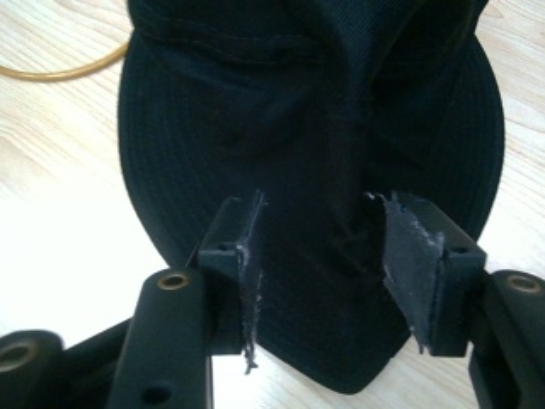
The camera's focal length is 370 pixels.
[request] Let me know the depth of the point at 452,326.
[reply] 0.075 m
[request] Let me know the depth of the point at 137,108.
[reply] 0.241 m
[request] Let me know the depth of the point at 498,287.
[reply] 0.065 m
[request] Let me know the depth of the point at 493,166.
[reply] 0.223 m
